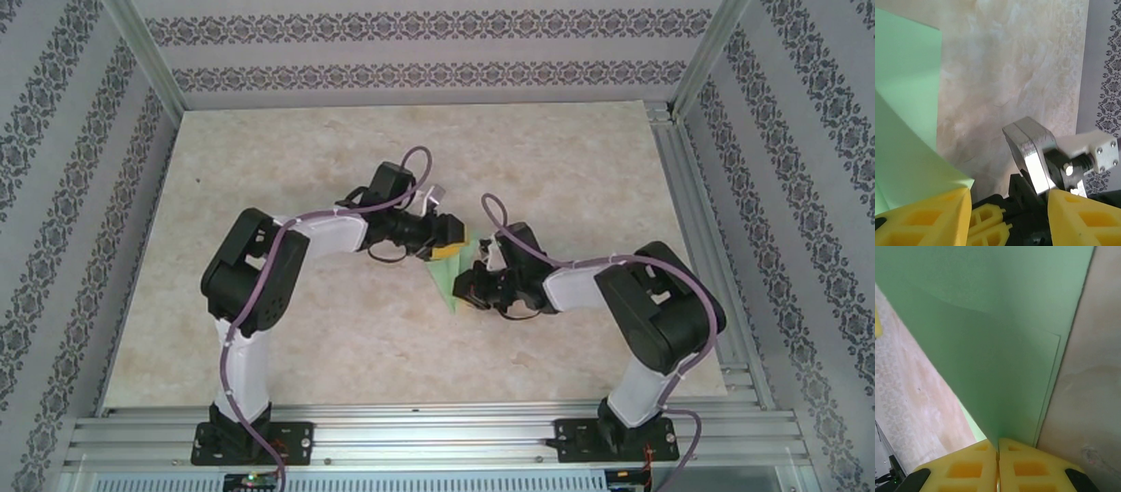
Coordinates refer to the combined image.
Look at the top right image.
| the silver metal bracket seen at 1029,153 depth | 11cm |
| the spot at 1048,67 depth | 29cm |
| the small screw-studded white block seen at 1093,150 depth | 11cm |
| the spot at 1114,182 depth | 66cm |
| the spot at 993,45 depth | 17cm |
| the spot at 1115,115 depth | 57cm |
